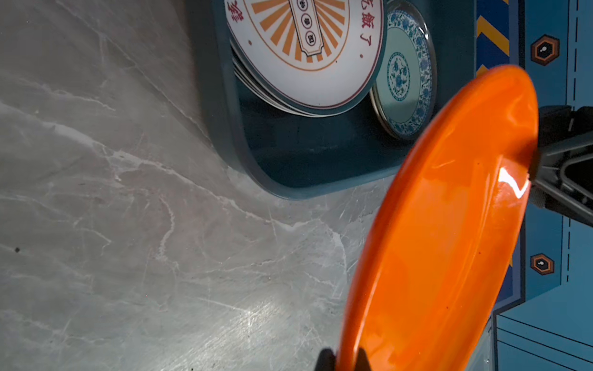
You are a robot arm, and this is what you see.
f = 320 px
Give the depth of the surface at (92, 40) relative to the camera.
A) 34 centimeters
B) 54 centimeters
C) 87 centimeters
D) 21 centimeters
D
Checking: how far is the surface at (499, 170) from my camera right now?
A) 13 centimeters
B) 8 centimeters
A
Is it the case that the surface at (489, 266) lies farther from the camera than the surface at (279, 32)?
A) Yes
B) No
B
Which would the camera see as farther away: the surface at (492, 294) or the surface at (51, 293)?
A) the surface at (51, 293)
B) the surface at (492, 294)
A
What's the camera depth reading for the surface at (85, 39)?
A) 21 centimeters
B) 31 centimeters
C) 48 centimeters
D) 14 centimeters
A
